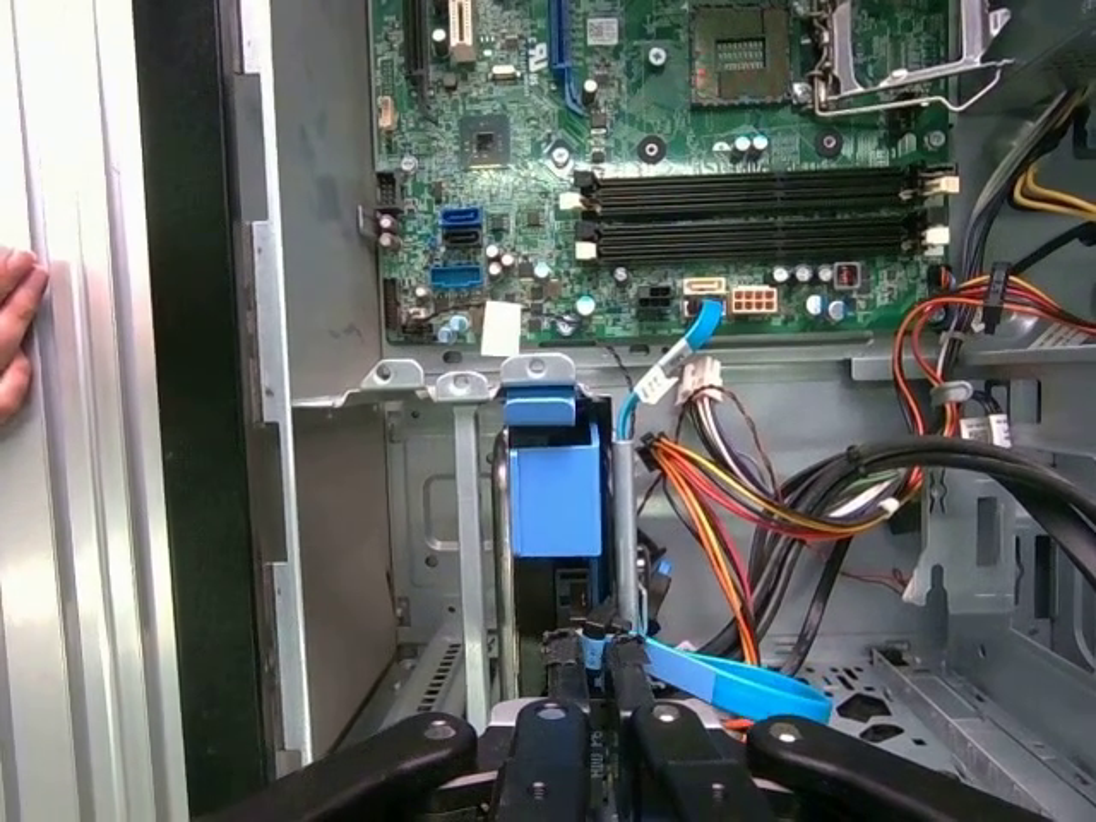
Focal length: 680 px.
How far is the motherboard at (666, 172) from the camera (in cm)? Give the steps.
Real size ≈ 23.8 cm
Edge pixels: (377, 172), (949, 172)
Size in pixels = 949 - 377 = 572 px
Depth = focal length · real size / size in pixels = 680 · 23.8 / 572 = 28.3 cm
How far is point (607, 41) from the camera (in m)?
0.292
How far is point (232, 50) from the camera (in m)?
0.146
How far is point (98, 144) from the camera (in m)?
0.321
